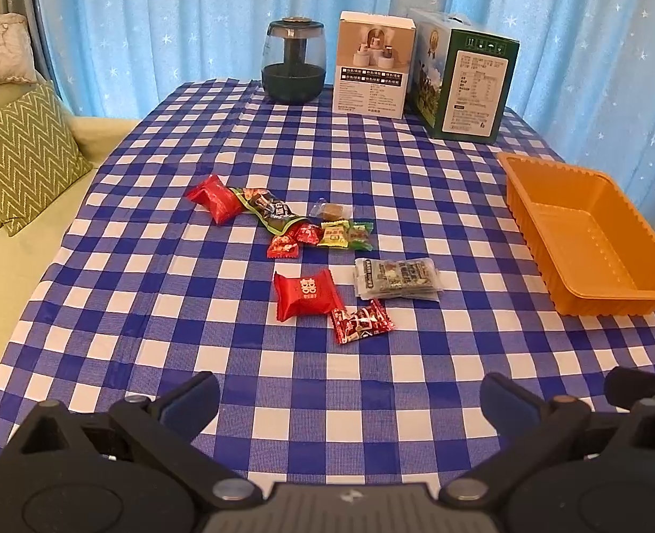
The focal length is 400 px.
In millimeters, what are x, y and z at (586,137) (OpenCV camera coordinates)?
(691, -356, 867)

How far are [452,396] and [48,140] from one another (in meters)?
1.311

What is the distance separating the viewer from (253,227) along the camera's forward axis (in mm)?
459

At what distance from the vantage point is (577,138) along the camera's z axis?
879 millimetres

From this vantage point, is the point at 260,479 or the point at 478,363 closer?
the point at 260,479

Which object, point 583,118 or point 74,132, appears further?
point 74,132

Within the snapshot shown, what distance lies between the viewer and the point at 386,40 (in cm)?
61.4

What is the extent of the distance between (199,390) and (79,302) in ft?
1.083

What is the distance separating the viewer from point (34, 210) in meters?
0.975

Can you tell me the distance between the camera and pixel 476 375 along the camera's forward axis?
0.327 meters

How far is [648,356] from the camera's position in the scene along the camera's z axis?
33.7cm

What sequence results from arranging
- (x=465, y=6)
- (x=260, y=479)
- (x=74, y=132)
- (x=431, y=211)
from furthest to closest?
(x=74, y=132) > (x=465, y=6) > (x=431, y=211) > (x=260, y=479)

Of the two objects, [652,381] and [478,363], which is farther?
[478,363]

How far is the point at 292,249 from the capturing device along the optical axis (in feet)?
1.386

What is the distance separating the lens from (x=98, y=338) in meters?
0.330

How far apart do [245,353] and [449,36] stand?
547 millimetres

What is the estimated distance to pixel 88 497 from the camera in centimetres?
5.0

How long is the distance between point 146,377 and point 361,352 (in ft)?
0.623

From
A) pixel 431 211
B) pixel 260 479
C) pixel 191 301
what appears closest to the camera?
pixel 260 479

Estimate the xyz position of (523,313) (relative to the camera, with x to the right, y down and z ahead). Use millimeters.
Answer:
(206, 49, 381)

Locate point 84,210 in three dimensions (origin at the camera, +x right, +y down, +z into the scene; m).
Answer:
(-0.326, -0.077, 0.458)

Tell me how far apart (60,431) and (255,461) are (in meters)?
0.223

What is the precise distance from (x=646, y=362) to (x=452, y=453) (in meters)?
0.270
